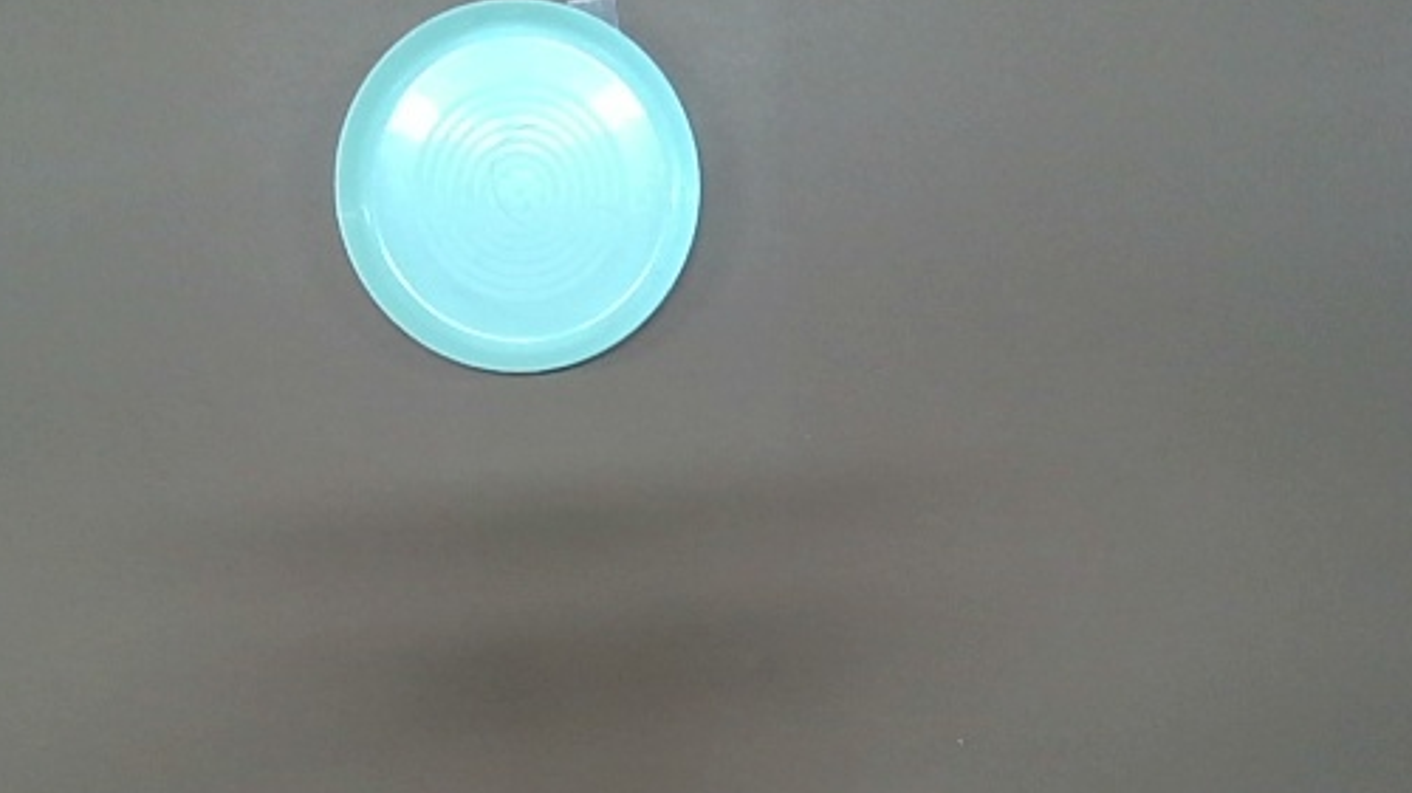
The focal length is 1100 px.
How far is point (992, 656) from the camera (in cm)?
61.2
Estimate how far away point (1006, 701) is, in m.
0.617
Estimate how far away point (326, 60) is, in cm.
55.4
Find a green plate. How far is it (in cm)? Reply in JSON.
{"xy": [518, 184], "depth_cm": 56.4}
